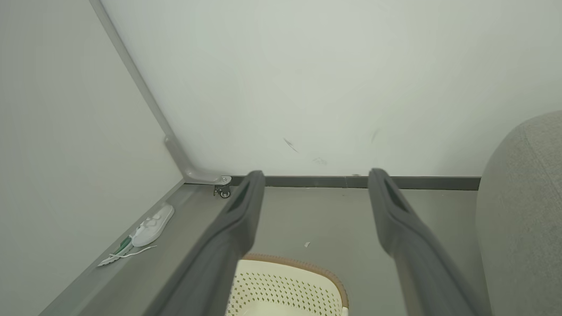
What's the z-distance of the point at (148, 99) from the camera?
About 87.5 cm
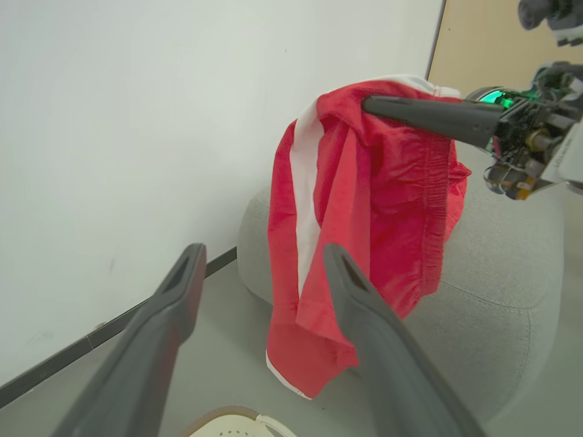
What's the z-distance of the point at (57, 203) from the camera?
About 48.2 cm
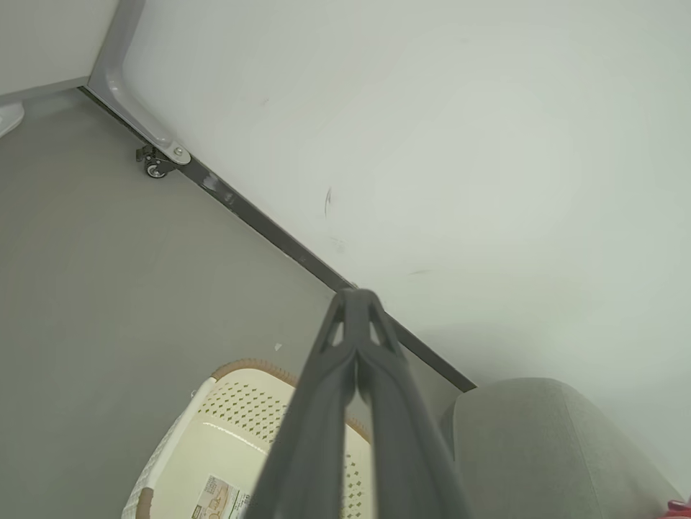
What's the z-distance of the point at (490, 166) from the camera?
About 59.7 cm
